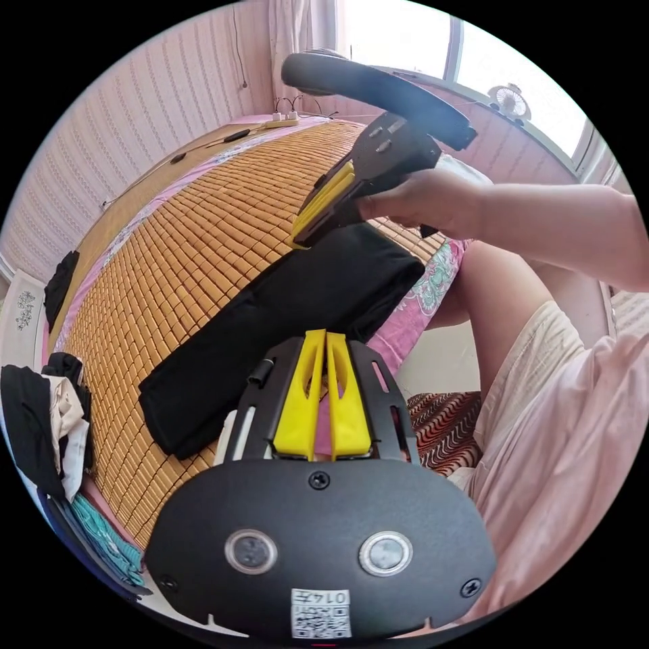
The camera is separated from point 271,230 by 377 mm.
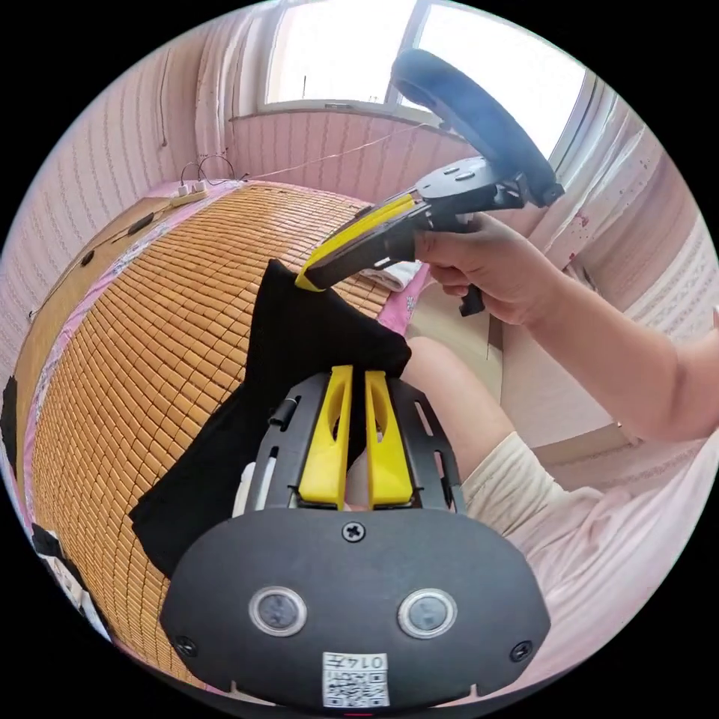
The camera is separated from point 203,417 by 292 mm.
